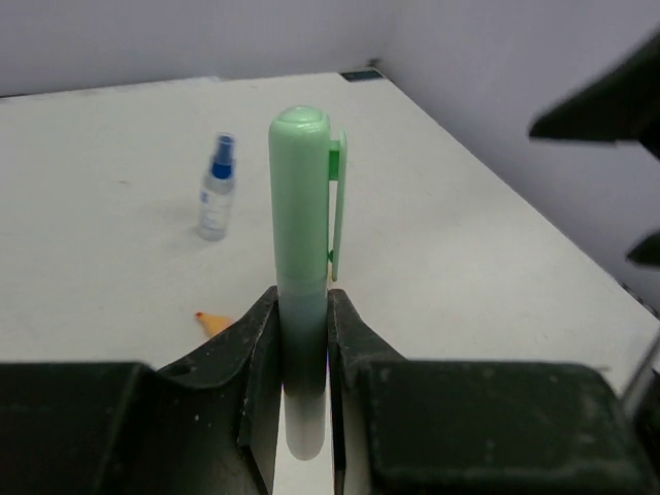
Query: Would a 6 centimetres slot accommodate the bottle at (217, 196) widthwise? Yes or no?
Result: yes
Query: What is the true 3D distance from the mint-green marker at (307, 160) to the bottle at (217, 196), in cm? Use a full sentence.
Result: A straight line from the mint-green marker at (307, 160) to the bottle at (217, 196) would be 32.9 centimetres long.
